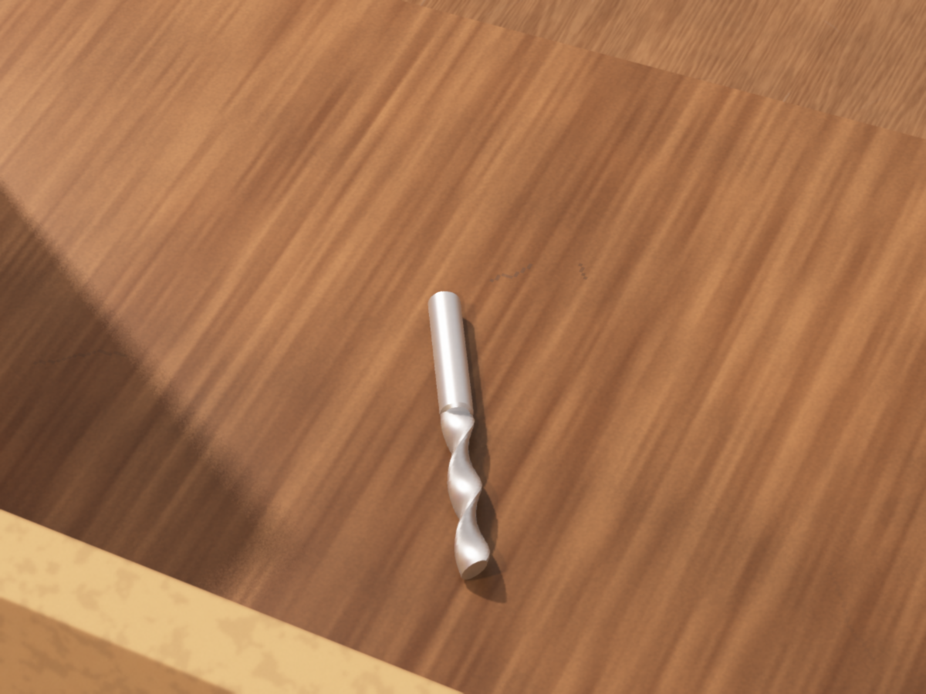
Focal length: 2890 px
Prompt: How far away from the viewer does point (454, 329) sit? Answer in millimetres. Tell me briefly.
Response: Close to 553 mm.

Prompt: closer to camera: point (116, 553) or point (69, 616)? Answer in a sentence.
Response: Point (69, 616) is closest.

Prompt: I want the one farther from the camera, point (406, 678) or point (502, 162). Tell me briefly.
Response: point (502, 162)

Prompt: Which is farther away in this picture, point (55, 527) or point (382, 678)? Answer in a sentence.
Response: It's point (55, 527).

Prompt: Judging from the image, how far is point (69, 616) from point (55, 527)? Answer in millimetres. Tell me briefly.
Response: Straight line: 298 mm.

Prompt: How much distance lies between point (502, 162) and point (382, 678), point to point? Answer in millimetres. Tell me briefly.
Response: Just about 371 mm.

